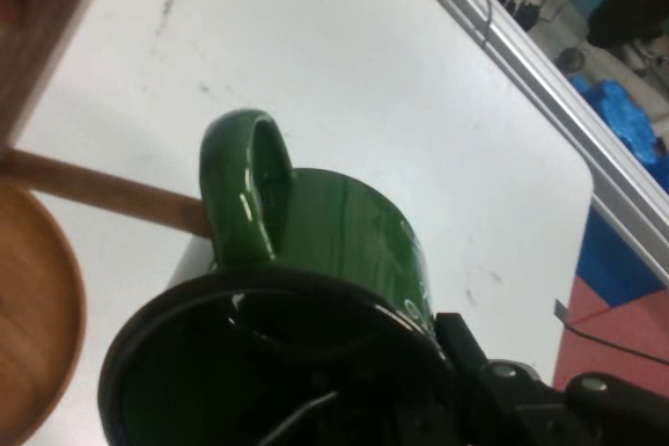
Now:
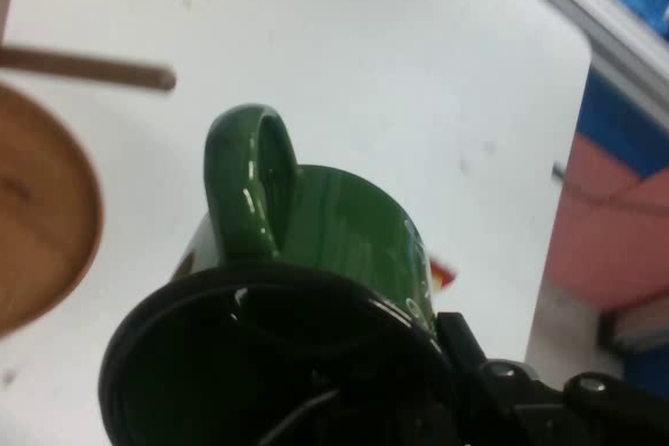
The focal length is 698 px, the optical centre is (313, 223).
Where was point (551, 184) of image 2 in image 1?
[556, 321]
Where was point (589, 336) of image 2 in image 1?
out of view
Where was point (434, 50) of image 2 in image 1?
[447, 165]
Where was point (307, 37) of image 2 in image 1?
[322, 139]
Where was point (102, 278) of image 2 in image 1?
[73, 408]
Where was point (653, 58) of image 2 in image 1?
[643, 190]
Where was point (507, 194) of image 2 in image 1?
[514, 328]
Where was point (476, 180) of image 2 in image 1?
[484, 310]
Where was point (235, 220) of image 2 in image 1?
moved
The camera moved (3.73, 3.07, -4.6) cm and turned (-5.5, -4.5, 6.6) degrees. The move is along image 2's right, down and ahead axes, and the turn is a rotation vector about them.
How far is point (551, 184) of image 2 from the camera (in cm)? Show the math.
Match in image 1: (556, 321)
Lens distortion: small
Without the rotation = (556, 321) rotated by (5.5, 4.5, -6.6) degrees = (623, 223)
Disparity in x = 623 - 551 = 72 px
Pixels from centre = 623 - 313 = 310 px
Depth = (focal length × move right - pixels from centre × move ahead) / disparity = (698 × 3.73 - 310 × (-4.6)) / 72 = (2603.54 - (-1426)) / 72 = 4029.54 / 72 = 56.0 cm
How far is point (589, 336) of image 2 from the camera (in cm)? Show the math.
Match in image 1: out of view, so can't triangulate
Estimated depth ≈ 129.9 cm
